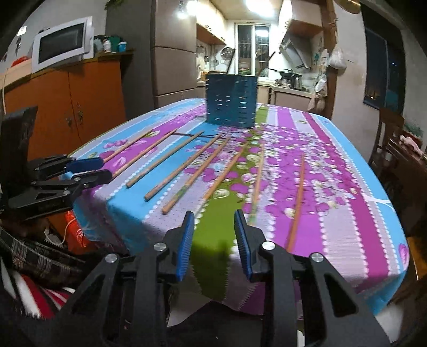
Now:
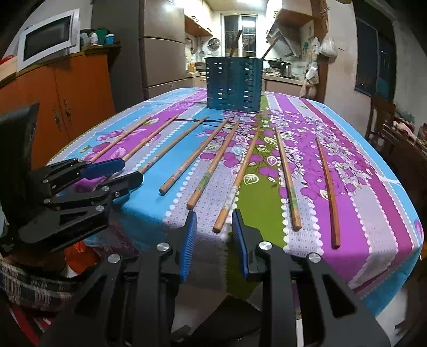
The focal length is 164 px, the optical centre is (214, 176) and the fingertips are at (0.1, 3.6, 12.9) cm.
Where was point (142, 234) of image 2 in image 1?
[127, 231]
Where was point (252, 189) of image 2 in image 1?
[219, 203]
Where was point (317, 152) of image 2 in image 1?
[298, 170]
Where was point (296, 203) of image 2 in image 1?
[255, 218]
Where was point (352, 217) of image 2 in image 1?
[315, 238]
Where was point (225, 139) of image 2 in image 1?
[211, 155]
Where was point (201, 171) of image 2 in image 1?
[181, 184]
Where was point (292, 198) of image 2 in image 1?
[252, 214]
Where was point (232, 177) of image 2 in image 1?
[205, 191]
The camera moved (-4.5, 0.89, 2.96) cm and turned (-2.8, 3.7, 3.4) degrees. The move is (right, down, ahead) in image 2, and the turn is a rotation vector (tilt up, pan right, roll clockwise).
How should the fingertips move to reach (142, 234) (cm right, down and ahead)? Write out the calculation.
In image 1: (127, 231)
Lens distortion: too large to triangulate
Estimated depth ≈ 15.4 cm
Right of the camera ≈ -7.7 cm
Down from the camera ≈ 6.2 cm
Offset = (right, down, depth) − fingertips = (-7.7, 6.2, 15.4) − (0.1, 3.6, 12.9) = (-7.8, 2.6, 2.5) cm
If I closed now, would that point be between the fingertips? no
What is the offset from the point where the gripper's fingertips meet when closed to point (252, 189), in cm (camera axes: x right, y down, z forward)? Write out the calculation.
In image 1: (219, 203)
Lens distortion: small
Without the rotation = (219, 203) rotated by (2.8, -3.7, -3.4) degrees = (210, 195)
Parallax in x = 210 − 252 = -42 px
Pixels from centre = 210 − 214 = -4 px
Depth = (focal length × move right − pixels from centre × move ahead) ÷ parallax = (164 × (-4.5) − (-4) × 2.96) ÷ (-42) = (-738 − (-11.84)) ÷ (-42) = -726.16 ÷ (-42) = 17.3 cm
Right of the camera = (x − centre x) × depth ÷ focal length = (252 − 214) × 17.3 ÷ 164 = 4.0 cm
Down from the camera = (y − centre y) × depth ÷ focal length = (189 − 176) × 17.3 ÷ 164 = 1.4 cm
Offset = (right, down, depth) − fingertips = (4.0, 1.4, 17.3) − (0.1, 3.6, 12.9) = (3.9, -2.2, 4.4) cm
If I closed now, would that point be between the fingertips? no
